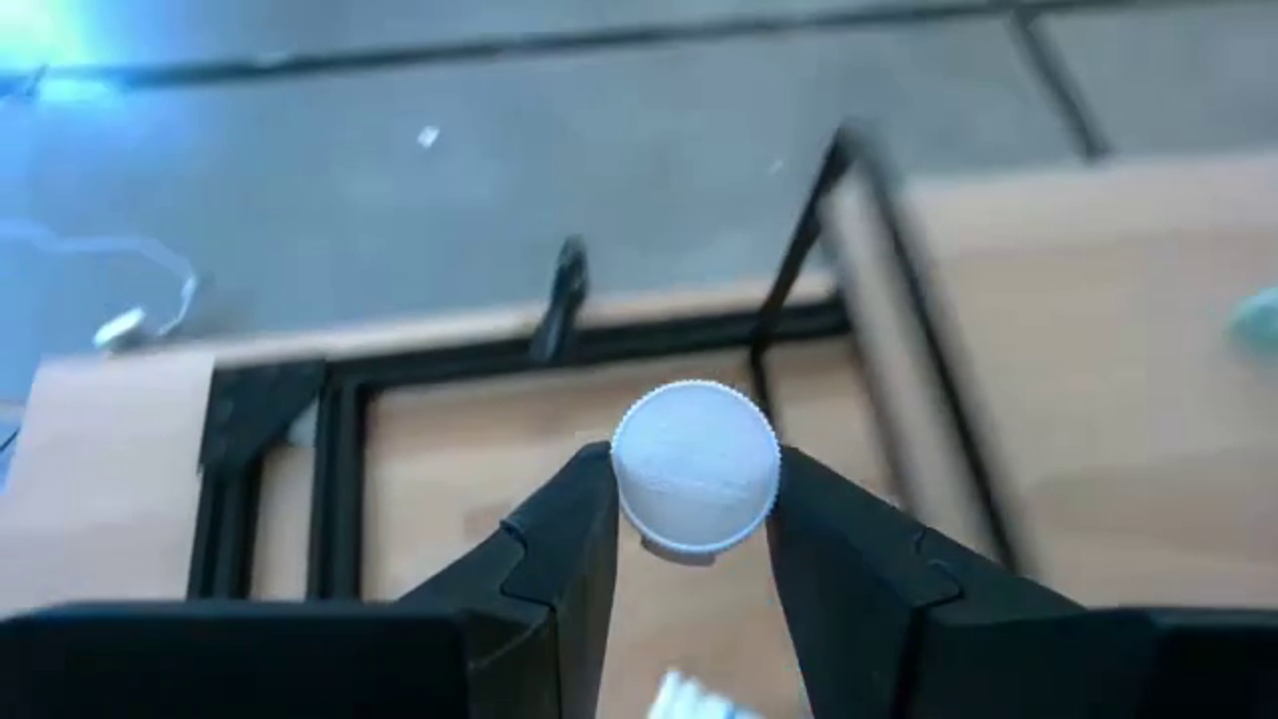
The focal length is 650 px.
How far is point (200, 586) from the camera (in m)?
0.311
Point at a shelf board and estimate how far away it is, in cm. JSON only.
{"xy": [1091, 340], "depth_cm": 22.4}
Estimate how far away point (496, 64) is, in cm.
170.4
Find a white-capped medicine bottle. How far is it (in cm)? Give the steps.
Position in the image: (691, 464)
Opposite edges: (647, 393), (743, 538)
Size in pixels = sqrt((743 - 647)^2 + (538 - 393)^2) = 174 px
Actual size: about 2.7 cm
Distance from the camera = focal length * actual size / size in pixels = 650 * 2.7 / 174 = 10.1 cm
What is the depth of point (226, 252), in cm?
145.3
